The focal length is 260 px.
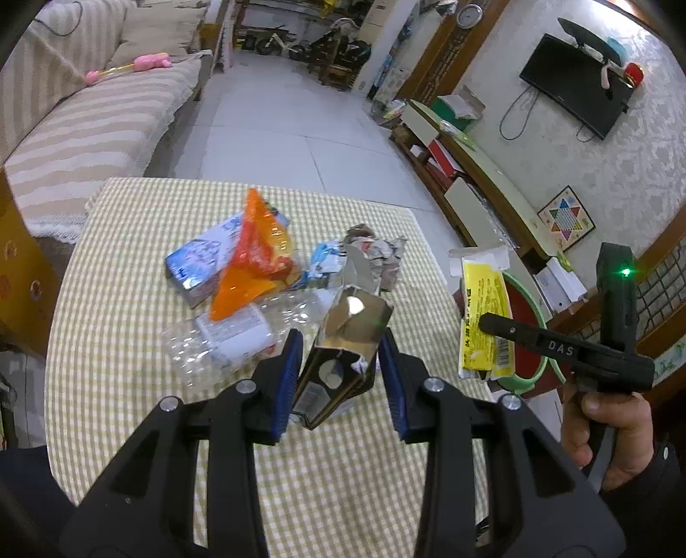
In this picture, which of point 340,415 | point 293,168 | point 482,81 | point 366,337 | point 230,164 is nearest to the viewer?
point 366,337

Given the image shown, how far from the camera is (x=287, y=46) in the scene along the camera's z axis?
2869 mm

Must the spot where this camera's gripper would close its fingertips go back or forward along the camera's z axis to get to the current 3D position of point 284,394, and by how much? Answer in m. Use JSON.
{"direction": "back", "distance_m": 0.052}

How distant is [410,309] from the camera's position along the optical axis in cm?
33.6

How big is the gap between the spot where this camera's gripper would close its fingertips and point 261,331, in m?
0.086

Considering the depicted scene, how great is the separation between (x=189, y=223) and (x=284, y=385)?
278 mm

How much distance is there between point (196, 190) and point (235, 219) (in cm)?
11.6

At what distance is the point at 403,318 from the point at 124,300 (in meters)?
0.322

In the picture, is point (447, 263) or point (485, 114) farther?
point (485, 114)

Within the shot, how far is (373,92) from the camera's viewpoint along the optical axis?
2638 millimetres

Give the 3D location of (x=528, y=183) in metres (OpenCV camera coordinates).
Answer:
(1.163, -0.538, 1.284)

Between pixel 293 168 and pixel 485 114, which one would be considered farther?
pixel 485 114

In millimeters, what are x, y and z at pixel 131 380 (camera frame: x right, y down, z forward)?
(-185, 97, 160)

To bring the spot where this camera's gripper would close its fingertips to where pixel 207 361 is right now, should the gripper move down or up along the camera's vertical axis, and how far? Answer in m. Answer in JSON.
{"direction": "down", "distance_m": 0.030}

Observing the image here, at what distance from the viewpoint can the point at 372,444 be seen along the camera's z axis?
0.214 metres

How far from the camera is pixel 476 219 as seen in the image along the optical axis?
127.6 cm

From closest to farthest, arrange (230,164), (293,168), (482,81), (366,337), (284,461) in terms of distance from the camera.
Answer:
1. (366,337)
2. (284,461)
3. (230,164)
4. (293,168)
5. (482,81)

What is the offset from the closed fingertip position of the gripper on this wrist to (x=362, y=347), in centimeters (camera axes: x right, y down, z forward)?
(0.8, -0.5, -3.3)

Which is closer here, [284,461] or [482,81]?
[284,461]

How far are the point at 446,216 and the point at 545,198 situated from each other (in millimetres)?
668

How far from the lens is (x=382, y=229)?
41.5cm

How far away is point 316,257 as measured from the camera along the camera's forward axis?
0.902 ft

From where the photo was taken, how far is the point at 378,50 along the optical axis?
215.8 cm

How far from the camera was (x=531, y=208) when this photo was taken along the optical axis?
1.250 metres

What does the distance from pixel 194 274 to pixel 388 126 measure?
7.741 ft

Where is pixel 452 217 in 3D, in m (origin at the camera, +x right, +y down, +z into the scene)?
(0.651, -0.307, 1.449)

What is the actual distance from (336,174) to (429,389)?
1352 mm
